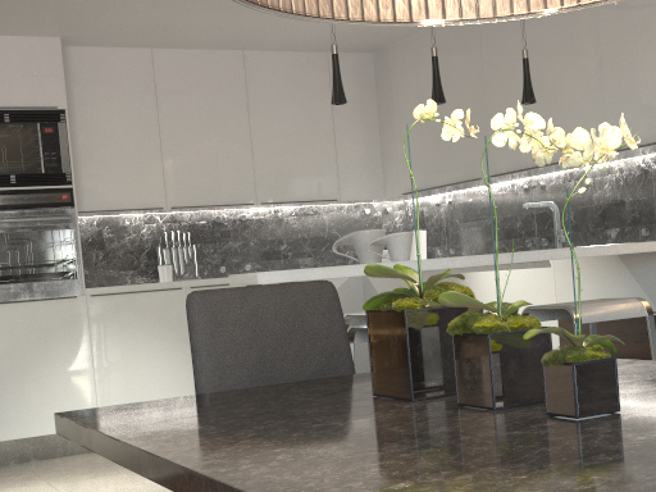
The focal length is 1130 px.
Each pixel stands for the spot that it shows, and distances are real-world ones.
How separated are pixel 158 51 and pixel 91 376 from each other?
213 cm

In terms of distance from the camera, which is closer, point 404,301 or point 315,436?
point 315,436

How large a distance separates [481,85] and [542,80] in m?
0.65

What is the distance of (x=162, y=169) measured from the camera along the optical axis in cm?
747

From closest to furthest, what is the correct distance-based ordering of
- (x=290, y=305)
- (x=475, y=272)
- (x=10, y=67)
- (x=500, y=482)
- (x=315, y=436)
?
1. (x=500, y=482)
2. (x=315, y=436)
3. (x=290, y=305)
4. (x=475, y=272)
5. (x=10, y=67)

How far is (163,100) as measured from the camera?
24.6ft

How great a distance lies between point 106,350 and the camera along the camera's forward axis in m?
7.00

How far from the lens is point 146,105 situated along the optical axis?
24.4 ft

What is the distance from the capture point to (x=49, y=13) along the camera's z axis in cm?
641

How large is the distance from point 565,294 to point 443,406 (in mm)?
3942

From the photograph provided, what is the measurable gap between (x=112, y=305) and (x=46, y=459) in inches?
39.2

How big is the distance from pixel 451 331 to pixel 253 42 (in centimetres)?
603

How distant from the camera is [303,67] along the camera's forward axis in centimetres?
790

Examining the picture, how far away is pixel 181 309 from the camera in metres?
7.20

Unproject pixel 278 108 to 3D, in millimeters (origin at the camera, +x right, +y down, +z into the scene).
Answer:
(-323, -927, 7810)

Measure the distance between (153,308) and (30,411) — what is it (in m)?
0.95

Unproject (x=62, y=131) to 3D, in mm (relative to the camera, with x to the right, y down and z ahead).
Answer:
(-1569, -673, 6985)

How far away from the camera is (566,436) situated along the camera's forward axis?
134 cm

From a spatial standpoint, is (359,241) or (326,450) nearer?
(326,450)

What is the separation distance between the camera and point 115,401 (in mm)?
7003

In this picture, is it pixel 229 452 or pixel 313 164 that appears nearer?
pixel 229 452

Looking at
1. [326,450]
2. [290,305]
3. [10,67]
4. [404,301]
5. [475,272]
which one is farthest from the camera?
[10,67]

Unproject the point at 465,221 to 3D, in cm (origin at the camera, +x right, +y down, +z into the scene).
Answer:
(95, -17, 771)
